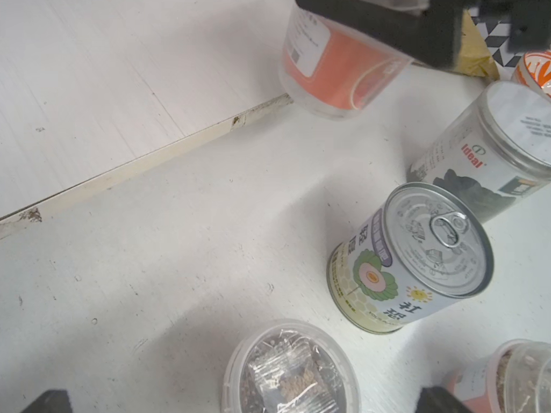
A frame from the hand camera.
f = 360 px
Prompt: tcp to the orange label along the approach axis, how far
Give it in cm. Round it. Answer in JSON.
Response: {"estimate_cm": 15}

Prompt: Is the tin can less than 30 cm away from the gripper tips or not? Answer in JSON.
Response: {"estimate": true}

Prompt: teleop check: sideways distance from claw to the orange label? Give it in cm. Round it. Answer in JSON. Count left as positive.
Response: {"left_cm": -6}

